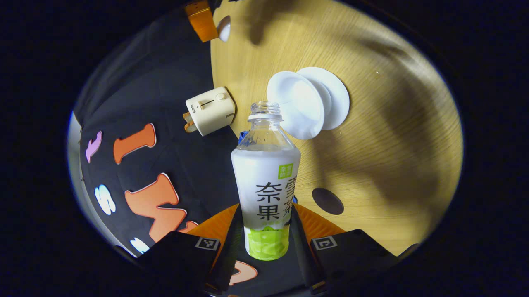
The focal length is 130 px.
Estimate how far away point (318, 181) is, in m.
0.22
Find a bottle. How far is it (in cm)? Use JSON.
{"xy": [265, 155], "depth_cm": 8.6}
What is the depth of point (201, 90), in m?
0.59
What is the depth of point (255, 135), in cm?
9.8
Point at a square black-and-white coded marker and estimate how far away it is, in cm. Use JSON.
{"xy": [324, 242], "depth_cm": 5.7}
